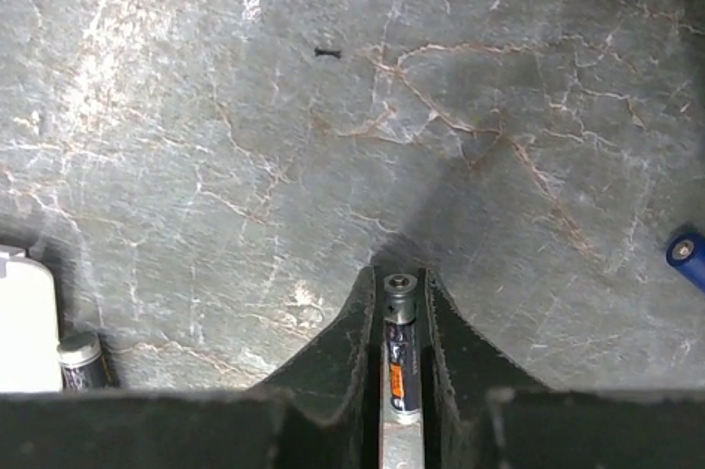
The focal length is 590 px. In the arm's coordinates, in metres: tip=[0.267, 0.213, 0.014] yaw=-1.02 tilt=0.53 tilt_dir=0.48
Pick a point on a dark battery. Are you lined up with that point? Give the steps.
Dark battery: pixel (400, 286)
Spot straight below the gripper: (399, 280)
Offset right in the picture ≈ 0.000 m
Offset up in the picture ≈ 0.000 m
Picture right, in the arm's axes = (cos(yaw), sin(yaw)) = (cos(-1.02), sin(-1.02)) = (0.523, -0.852)
Picture up, in the arm's axes = (-sin(yaw), cos(yaw)) = (0.852, 0.523)
Move = offset right · picture right + offset up · picture up = 0.000 · (0.523, -0.852) + 0.000 · (0.852, 0.523) = (0.000, 0.000) m
New position = tip + move = (0.267, 0.213) + (0.000, 0.000) = (0.267, 0.213) m
Length of the move = √(0.000² + 0.000²) = 0.000 m
Lined up (within 0.02 m)? 0.000 < 0.02, so yes
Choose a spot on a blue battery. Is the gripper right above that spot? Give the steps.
Blue battery: pixel (690, 253)
Spot straight below the gripper: (399, 280)
Offset right in the picture ≈ 0.073 m
Offset up in the picture ≈ 0.008 m
Picture right, in the arm's axes = (cos(yaw), sin(yaw)) = (cos(-1.02), sin(-1.02)) = (0.523, -0.852)
Picture up, in the arm's axes = (-sin(yaw), cos(yaw)) = (0.852, 0.523)
Move = offset right · picture right + offset up · picture up = 0.073 · (0.523, -0.852) + 0.008 · (0.852, 0.523) = (0.045, -0.058) m
New position = tip + move = (0.267, 0.213) + (0.045, -0.058) = (0.312, 0.155) m
Length of the move = √(0.045² + (-0.058)²) = 0.073 m
Lined up (within 0.02 m)? 0.073 ≥ 0.02, so no
